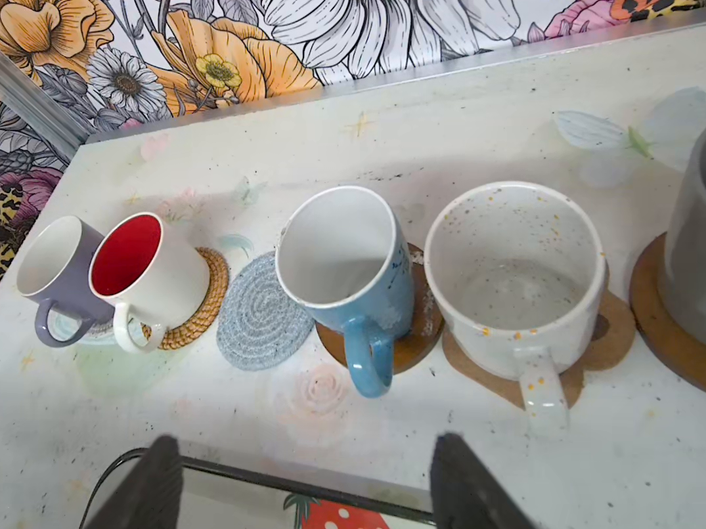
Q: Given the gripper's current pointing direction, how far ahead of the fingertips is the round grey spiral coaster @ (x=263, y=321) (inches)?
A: Approximately 10.1 inches.
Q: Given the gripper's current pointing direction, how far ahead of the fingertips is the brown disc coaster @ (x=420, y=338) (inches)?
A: Approximately 7.6 inches.
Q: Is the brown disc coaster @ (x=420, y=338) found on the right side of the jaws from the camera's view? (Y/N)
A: Y
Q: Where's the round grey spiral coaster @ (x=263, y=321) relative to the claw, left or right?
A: Looks like left.
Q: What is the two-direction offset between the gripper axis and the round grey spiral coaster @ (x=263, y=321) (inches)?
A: Move 1.4 inches left and 7.2 inches down.
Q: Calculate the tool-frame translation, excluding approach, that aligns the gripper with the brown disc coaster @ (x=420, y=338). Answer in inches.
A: Move 3.5 inches right and 5.7 inches down.
